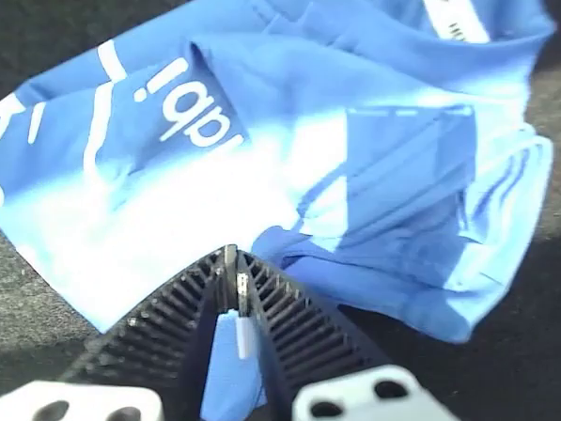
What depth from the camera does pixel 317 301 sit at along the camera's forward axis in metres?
0.11

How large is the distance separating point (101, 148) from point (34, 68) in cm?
3.3

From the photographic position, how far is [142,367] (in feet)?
0.28

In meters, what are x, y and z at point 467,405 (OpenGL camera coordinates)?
(0.088, -0.092, -0.206)

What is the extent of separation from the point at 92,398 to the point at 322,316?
5.1 cm

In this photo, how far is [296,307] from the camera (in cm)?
10.5

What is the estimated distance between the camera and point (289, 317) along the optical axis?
101mm

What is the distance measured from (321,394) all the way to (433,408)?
0.02 metres

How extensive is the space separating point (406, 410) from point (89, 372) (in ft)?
0.19

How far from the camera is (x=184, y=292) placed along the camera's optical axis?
0.345ft

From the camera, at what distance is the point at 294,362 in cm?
8.8

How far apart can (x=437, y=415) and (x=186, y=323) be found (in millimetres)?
54

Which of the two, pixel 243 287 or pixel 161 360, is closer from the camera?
pixel 161 360

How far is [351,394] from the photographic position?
7.7 cm

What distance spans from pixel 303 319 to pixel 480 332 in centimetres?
12.1

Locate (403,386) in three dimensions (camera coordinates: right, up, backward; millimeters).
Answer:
(22, -32, -79)

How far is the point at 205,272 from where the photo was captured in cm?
11.9

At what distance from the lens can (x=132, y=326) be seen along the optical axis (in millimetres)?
94

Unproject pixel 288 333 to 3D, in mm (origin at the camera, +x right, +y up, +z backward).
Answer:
(2, -27, -96)
